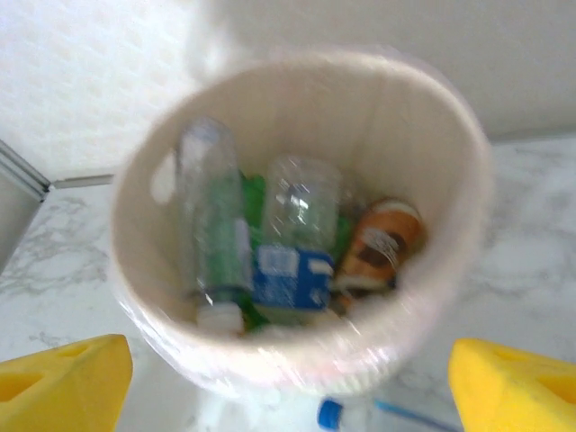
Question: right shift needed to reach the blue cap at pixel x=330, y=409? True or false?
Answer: true

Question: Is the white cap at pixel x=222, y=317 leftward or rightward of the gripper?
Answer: left

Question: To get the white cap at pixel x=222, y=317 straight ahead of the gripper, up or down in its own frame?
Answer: down

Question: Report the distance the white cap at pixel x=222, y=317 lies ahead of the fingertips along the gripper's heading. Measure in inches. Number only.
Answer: 4.9

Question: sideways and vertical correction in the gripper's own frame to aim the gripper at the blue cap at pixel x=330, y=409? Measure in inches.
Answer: 1.7 right, 10.9 down

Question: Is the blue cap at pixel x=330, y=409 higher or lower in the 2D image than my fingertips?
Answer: lower

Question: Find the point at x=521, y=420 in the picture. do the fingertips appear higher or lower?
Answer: higher

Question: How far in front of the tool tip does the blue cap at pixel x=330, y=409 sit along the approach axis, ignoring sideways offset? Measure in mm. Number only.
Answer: 193

